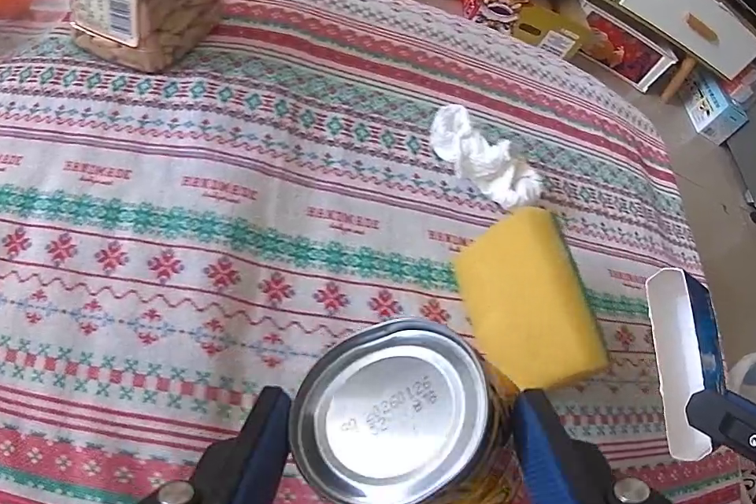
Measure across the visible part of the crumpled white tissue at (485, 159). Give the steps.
True span ≈ 8.4 cm
Edge pixels: (432, 119), (539, 200)
Span in the image = √((539 - 432)² + (200 - 119)²) = 134 px
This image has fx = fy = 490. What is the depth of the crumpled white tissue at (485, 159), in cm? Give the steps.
Distance = focal length × true span / span in the image = 490 × 8.4 / 134 = 30.7 cm
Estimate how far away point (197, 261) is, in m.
0.21
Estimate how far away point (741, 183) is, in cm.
123.1
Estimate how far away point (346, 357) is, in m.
0.12
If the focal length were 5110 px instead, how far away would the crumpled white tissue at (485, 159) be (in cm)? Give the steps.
Distance = focal length × true span / span in the image = 5110 × 8.4 / 134 = 320.3 cm
